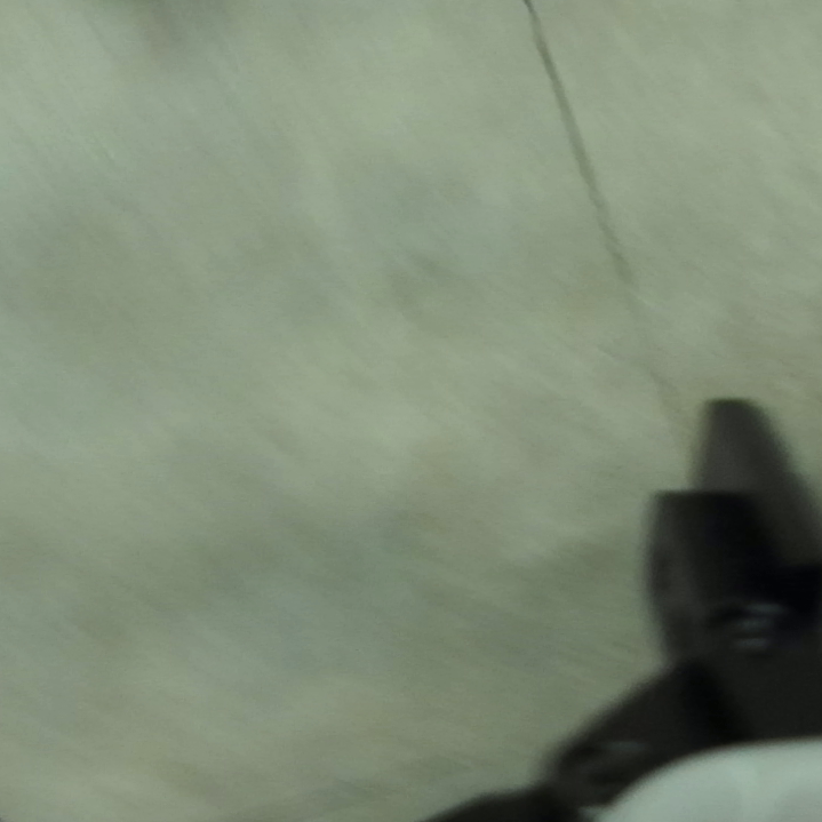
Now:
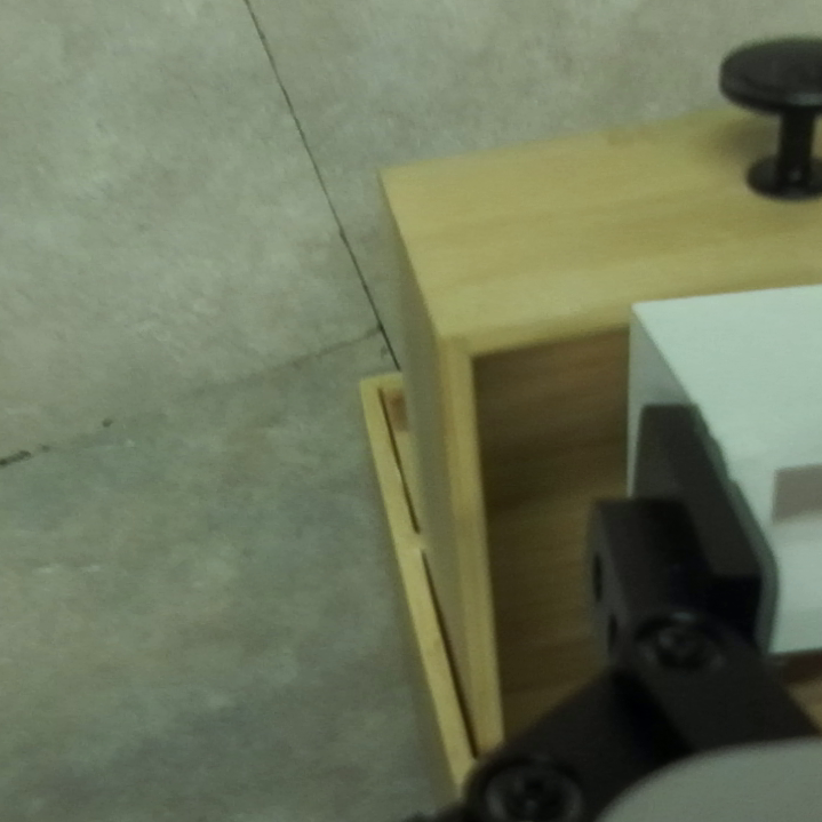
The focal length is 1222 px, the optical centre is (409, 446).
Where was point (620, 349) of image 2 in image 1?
out of view
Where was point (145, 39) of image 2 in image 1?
[594, 454]
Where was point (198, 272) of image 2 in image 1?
[614, 625]
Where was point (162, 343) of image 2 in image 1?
[576, 679]
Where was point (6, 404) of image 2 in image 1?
[439, 720]
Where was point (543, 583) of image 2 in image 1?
out of view
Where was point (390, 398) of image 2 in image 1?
hidden
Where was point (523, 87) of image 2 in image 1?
out of view
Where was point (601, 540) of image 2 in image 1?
on the gripper
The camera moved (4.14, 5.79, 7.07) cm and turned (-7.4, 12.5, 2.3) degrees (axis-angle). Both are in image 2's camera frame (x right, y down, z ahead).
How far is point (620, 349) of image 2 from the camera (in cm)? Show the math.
In image 1: out of view, so can't triangulate
Depth by eye ≈ 30.0 cm
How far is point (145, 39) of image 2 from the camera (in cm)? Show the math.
In image 1: (594, 454)
Lens distortion: small
Without the rotation = (594, 454) rotated by (7.4, -12.5, -2.3) degrees = (323, 293)
Parallax in y = 293 - 39 = 254 px
Pixels from centre = 293 - 446 = -153 px
Depth = (focal length × move down - pixels from centre × move ahead) / parallax = (1222 × 5.79 - (-153) × 7.07) / 254 = (7075.38 - (-1081.71)) / 254 = 8157.09 / 254 = 32.1 cm
